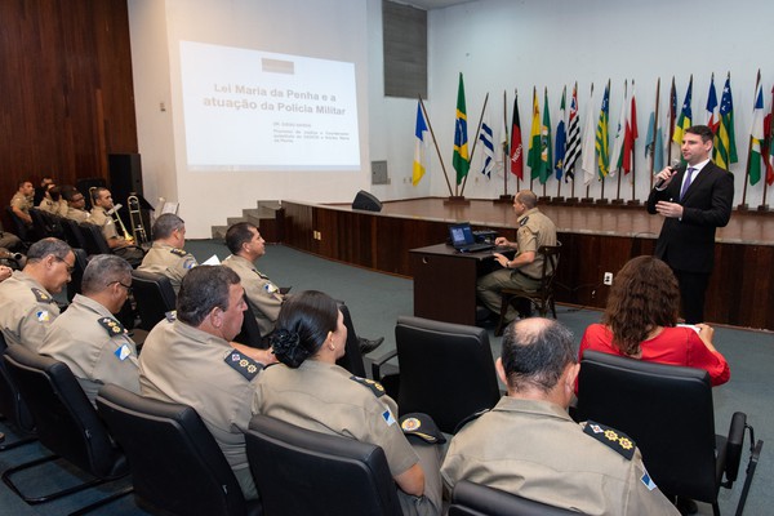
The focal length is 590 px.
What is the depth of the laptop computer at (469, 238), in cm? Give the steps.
Edge pixels: (449, 240), (492, 240)
True size: about 34.7 cm
Size in the image = 492 - 449 = 43 px
Depth = focal length * true size / size in the image = 590 * 34.7 / 43 = 476.1 cm
